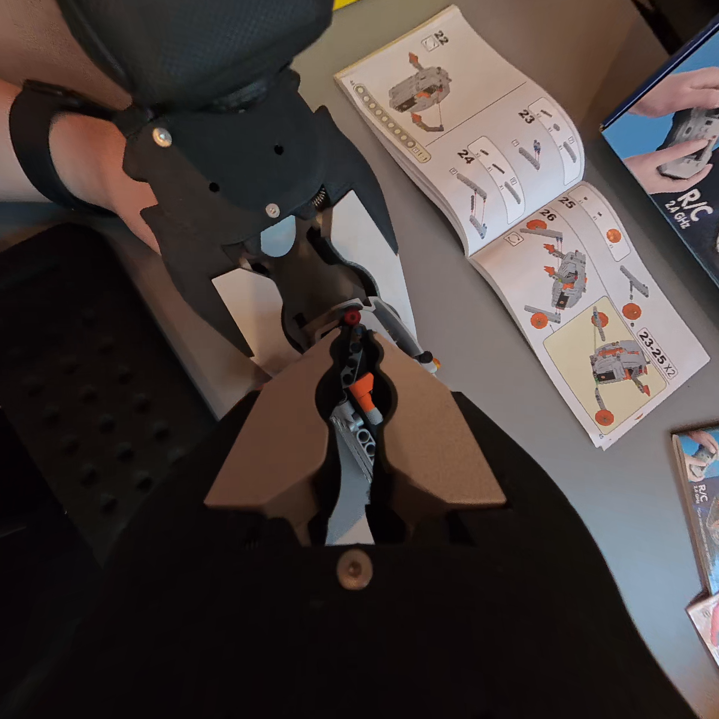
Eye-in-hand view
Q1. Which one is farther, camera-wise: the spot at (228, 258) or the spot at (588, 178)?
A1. The spot at (588, 178).

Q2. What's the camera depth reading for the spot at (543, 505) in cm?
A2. 6.4 centimetres.

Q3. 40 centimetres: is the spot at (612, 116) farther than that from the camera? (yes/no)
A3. No.

